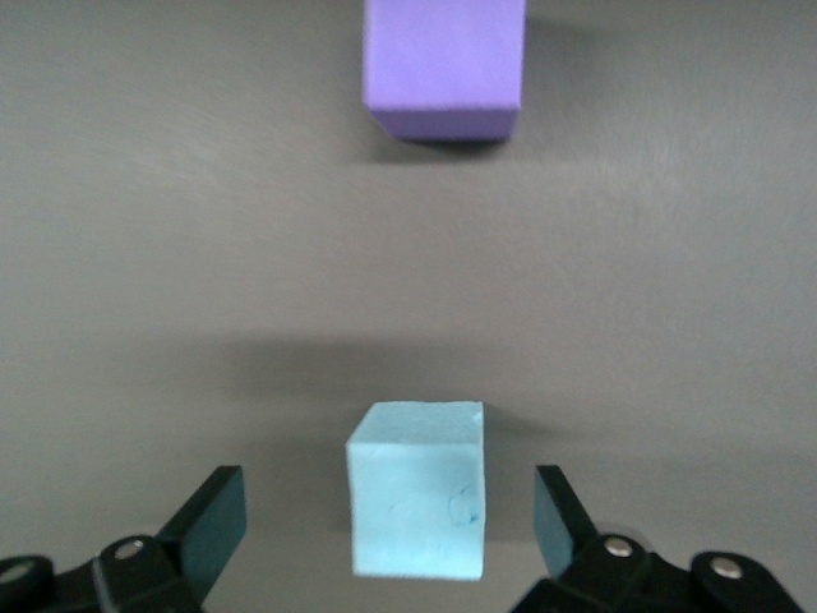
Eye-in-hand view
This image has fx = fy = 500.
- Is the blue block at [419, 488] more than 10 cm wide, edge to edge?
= no
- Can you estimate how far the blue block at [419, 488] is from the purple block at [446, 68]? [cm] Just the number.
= 16.4
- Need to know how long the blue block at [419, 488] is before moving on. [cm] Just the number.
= 8.3
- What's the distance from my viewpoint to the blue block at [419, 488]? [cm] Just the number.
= 19.5
